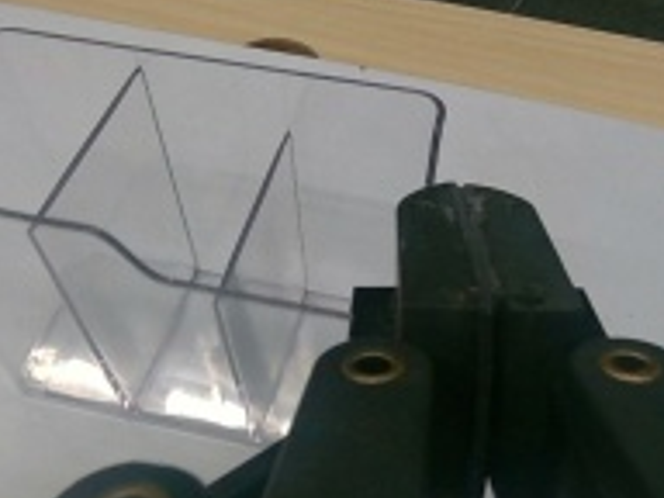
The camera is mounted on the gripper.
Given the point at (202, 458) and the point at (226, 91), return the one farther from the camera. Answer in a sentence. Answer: It would be the point at (202, 458).
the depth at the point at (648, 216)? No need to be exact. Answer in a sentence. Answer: The camera is 0.30 meters from the point at (648, 216).
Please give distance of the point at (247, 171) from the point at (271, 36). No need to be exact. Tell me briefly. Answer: Looks like 0.20 meters.
